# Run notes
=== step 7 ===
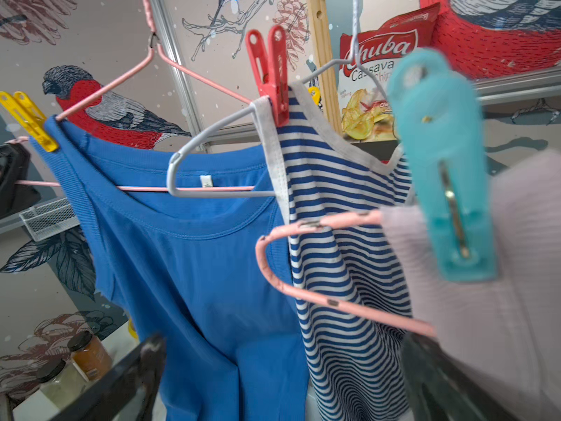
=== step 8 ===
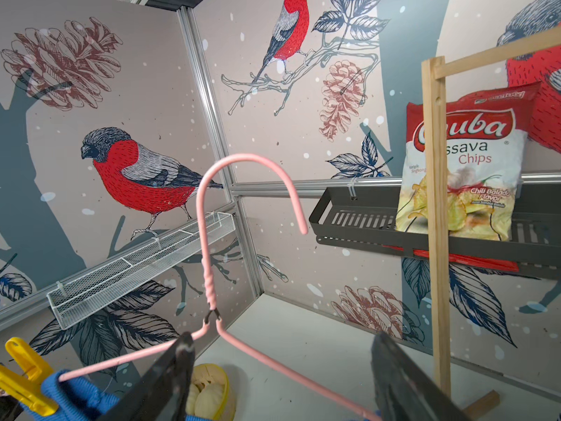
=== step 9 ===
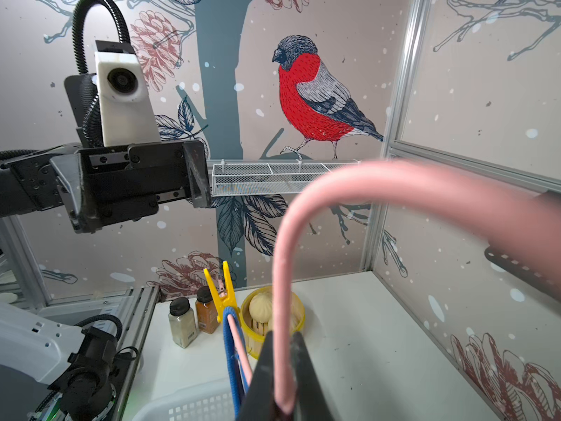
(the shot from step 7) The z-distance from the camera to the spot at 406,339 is nine centimetres.
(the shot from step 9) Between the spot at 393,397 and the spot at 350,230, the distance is forty-six centimetres.
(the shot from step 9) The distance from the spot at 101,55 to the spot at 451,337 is eighty-three centimetres.
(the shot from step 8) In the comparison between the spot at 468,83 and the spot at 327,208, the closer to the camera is the spot at 468,83.
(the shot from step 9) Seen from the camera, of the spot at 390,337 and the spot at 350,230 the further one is the spot at 350,230.
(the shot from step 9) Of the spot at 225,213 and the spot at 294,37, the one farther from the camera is the spot at 225,213.
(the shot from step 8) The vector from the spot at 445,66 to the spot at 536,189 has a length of twenty-seven centimetres.
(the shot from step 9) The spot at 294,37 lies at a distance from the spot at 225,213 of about forty-eight centimetres.
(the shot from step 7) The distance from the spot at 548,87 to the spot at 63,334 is one hundred sixteen centimetres.
